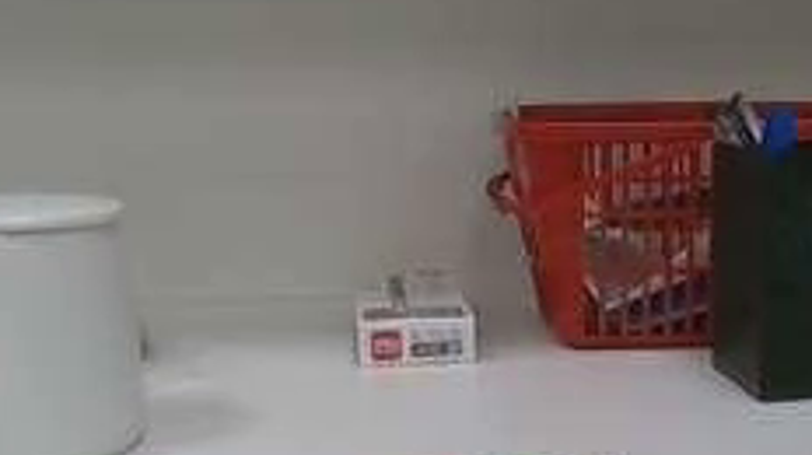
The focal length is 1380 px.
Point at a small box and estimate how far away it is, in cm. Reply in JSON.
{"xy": [414, 320], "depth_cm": 67.1}
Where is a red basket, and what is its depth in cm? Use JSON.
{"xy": [603, 180], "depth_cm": 66.7}
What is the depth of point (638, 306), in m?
0.699
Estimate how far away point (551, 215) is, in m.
0.680
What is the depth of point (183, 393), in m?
0.623
